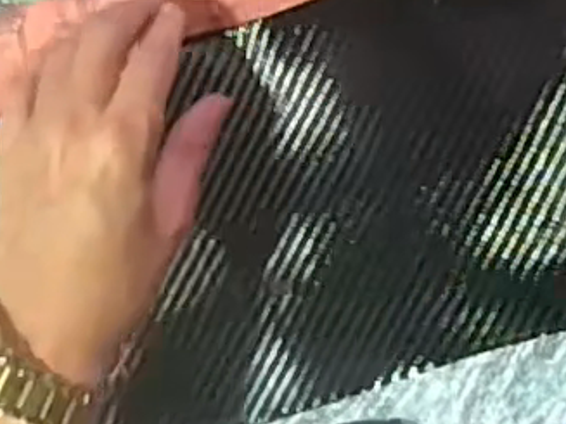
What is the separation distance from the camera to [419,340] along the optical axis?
0.483 meters

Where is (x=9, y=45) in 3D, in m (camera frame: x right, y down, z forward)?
(-0.126, -0.077, 0.471)

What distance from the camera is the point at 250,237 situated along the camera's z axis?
490mm

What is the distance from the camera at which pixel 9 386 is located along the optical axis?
1.218 ft

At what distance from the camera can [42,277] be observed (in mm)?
383

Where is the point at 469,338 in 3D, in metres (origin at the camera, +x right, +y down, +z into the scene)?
(0.085, 0.056, 0.480)

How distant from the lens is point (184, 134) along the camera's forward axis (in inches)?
16.35

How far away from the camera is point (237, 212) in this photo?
1.596 ft

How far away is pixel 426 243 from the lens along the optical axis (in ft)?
1.566

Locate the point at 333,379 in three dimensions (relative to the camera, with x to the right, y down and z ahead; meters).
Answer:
(0.023, 0.077, 0.492)

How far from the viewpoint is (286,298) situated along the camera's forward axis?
0.492 m

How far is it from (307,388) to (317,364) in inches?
0.48

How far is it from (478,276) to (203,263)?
0.127 metres

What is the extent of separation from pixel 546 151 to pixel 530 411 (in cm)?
12.0

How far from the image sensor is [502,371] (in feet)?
1.586
